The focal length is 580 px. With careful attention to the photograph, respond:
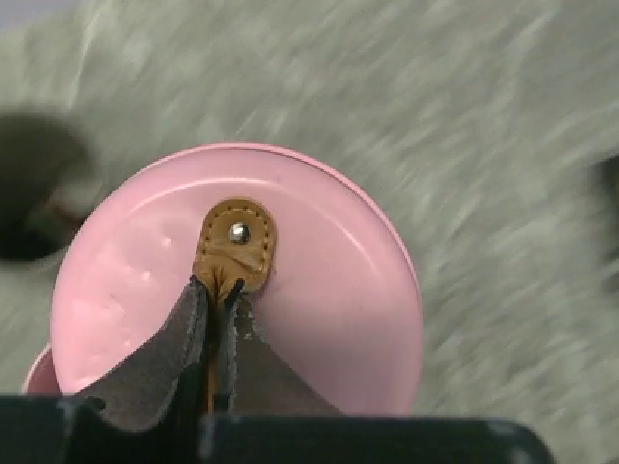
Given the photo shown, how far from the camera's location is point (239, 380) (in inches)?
3.37

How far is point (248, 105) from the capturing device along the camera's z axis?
532mm

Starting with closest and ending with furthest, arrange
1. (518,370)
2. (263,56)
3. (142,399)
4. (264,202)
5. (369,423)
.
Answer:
(369,423), (142,399), (264,202), (518,370), (263,56)

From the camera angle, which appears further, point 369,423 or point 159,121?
point 159,121

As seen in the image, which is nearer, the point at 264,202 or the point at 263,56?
the point at 264,202

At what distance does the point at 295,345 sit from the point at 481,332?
0.388 meters

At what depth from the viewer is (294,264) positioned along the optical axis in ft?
0.503

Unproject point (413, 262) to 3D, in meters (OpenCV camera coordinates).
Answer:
(0.089, 0.027, 0.514)

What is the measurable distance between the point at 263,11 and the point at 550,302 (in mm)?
377

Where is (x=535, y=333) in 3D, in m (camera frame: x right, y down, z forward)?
(0.191, 0.087, 0.514)

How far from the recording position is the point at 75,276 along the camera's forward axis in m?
0.156

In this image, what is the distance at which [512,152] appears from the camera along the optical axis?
557 millimetres

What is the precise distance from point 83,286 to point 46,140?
10.35 inches

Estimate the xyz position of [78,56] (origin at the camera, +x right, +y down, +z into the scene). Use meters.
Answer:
(-0.216, -0.165, 0.520)

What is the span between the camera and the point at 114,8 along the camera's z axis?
538 mm

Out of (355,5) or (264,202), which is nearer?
(264,202)

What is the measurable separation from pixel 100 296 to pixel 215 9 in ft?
1.520

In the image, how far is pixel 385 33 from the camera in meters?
0.573

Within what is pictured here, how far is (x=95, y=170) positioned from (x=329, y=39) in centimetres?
25.8

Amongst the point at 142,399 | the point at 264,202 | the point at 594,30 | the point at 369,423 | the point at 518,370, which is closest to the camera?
the point at 369,423

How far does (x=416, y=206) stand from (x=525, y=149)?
0.403 feet

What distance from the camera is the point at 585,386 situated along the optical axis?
1.667ft

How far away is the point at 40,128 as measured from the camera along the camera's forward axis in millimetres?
360
